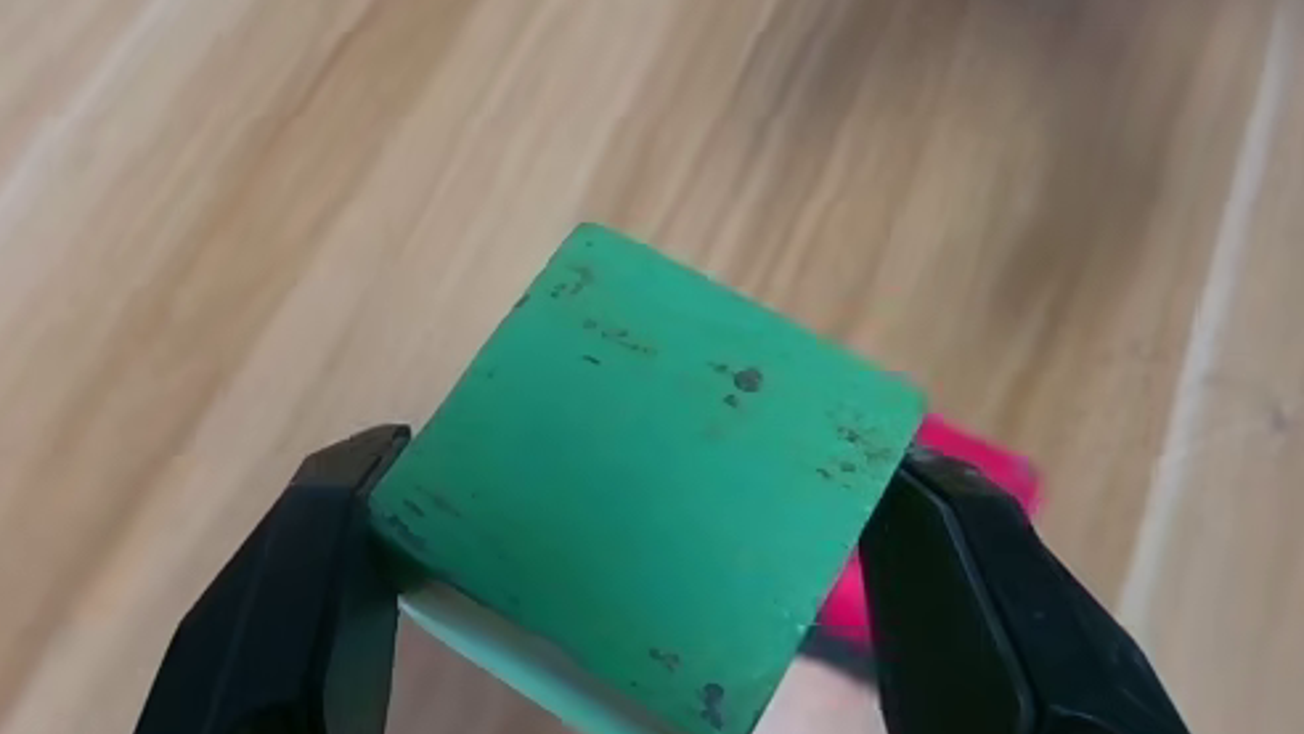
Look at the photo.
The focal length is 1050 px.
> Can you estimate how wide the green block @ (x=629, y=507) actually is? Reply in plain English.
The estimated width of the green block @ (x=629, y=507) is 4.0 centimeters.
> If I'm looking through this camera, how far away is the green block @ (x=629, y=507)? Reply in plain English.
From the viewpoint of this photo, the green block @ (x=629, y=507) is 9.7 centimeters away.
